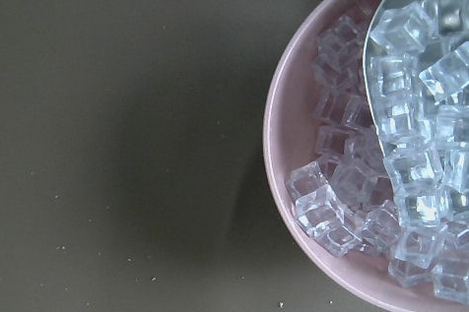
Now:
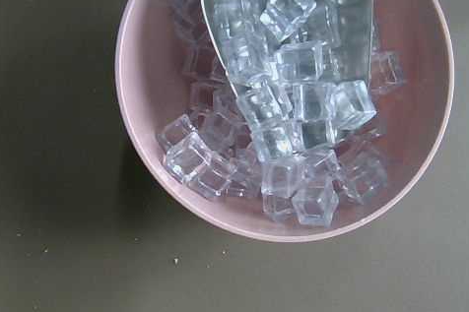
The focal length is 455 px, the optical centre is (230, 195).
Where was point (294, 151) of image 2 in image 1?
[438, 219]
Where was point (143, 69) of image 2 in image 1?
[283, 115]
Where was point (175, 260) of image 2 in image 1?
[280, 304]
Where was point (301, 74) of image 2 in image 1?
[458, 139]
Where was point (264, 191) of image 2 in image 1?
[397, 255]
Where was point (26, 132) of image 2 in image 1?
[147, 158]
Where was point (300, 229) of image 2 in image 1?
[433, 303]
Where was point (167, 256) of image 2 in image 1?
[272, 299]
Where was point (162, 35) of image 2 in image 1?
[302, 79]
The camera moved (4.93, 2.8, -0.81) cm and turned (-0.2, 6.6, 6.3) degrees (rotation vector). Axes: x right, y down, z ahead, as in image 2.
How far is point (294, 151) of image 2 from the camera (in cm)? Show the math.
Match in image 1: (438, 219)
Lens distortion: small
With the camera's turn undone = (438, 219) rotated by (0.2, -6.6, -6.3) degrees = (379, 197)
Shift in x = 379 - 294 = 85 px
Pixels from centre = 379 - 230 = 149 px
Depth = (focal length * move right - pixels from centre * move ahead) / shift = (455 * 4.93 - 149 * (-0.81)) / 85 = (2243.15 - (-120.69)) / 85 = 2363.84 / 85 = 27.8 cm
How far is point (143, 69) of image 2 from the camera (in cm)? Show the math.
Match in image 1: (283, 115)
Lens distortion: small
With the camera's turn undone = (283, 115) rotated by (0.2, -6.6, -6.3) degrees = (221, 111)
Shift in x = 221 - 143 = 78 px
Pixels from centre = 221 - 230 = -9 px
Depth = (focal length * move right - pixels from centre * move ahead) / shift = (455 * 4.93 - (-9) * (-0.81)) / 78 = (2243.15 - 7.29) / 78 = 2235.86 / 78 = 28.7 cm
